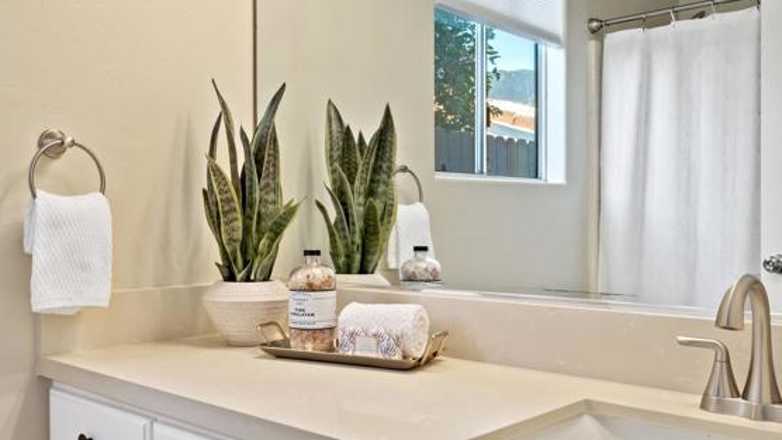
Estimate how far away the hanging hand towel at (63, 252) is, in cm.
150.2
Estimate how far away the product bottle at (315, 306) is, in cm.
151.4
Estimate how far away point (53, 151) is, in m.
1.47
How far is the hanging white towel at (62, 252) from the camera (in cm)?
150.2
